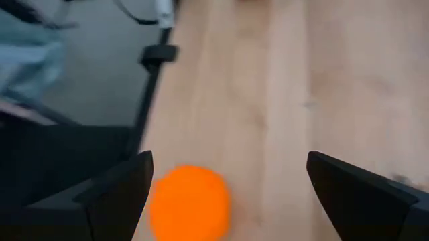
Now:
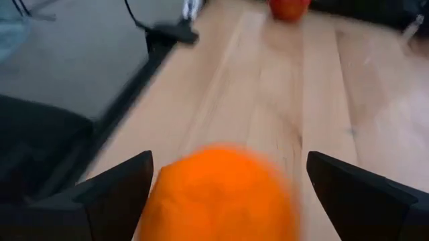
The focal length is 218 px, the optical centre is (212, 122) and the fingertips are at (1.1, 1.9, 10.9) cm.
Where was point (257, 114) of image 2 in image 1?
[231, 110]
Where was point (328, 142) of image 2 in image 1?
[288, 120]
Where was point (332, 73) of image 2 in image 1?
[296, 45]
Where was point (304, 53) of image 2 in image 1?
[271, 30]
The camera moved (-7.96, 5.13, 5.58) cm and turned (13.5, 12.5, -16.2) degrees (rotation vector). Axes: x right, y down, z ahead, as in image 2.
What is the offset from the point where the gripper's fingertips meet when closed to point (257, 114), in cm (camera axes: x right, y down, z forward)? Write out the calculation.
Match in image 1: (231, 110)
Lens distortion: small
Without the rotation = (231, 110) rotated by (-13.5, -12.5, 16.2) degrees = (179, 160)
Disparity in x = 179 − 257 = -78 px
Pixels from centre = 179 − 212 = -33 px
Depth = (focal length × move right − pixels from centre × move ahead) ÷ disparity = (218 × (-7.96) − (-33) × 5.58) ÷ (-78) = (-1735.28 − (-184.14)) ÷ (-78) = -1551.14 ÷ (-78) = 19.9 cm
Right of the camera = (x − centre x) × depth ÷ focal length = (257 − 212) × 19.9 ÷ 218 = 4.1 cm
Down from the camera = (y − centre y) × depth ÷ focal length = (114 − 122) × 19.9 ÷ 218 = -0.7 cm
From the fingertips = (right, down, depth) − fingertips = (4.1, -0.7, 19.9) − (1.1, 1.9, 10.9) = (3.0, -2.6, 9.0) cm
Between the fingers? no
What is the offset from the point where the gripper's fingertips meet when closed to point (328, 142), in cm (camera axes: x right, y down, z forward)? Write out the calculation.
Match in image 1: (288, 120)
Lens distortion: small
Without the rotation = (288, 120) rotated by (-13.5, -12.5, 16.2) degrees = (230, 185)
Disparity in x = 230 − 328 = -98 px
Pixels from centre = 230 − 212 = 18 px
Depth = (focal length × move right − pixels from centre × move ahead) ÷ disparity = (218 × (-7.96) − 18 × 5.58) ÷ (-98) = (-1735.28 − 100.44) ÷ (-98) = -1835.72 ÷ (-98) = 18.7 cm
Right of the camera = (x − centre x) × depth ÷ focal length = (328 − 212) × 18.7 ÷ 218 = 10.0 cm
Down from the camera = (y − centre y) × depth ÷ focal length = (142 − 122) × 18.7 ÷ 218 = 1.7 cm
From the fingertips = (right, down, depth) − fingertips = (10.0, 1.7, 18.7) − (1.1, 1.9, 10.9) = (8.9, -0.2, 7.8) cm
Between the fingers? no
